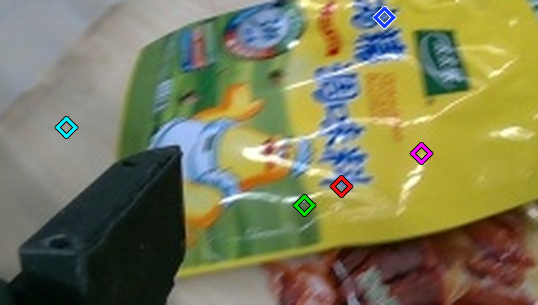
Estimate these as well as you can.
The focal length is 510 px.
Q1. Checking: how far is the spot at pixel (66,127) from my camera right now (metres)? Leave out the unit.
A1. 0.295

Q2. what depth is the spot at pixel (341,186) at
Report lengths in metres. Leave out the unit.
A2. 0.198

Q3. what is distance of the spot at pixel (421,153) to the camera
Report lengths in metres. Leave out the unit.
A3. 0.195

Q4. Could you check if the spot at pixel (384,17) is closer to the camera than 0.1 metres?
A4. Nope.

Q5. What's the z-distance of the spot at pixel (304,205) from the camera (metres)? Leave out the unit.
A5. 0.200

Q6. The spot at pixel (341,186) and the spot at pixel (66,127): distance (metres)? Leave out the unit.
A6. 0.171

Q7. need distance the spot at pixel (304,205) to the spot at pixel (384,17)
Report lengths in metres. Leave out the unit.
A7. 0.095

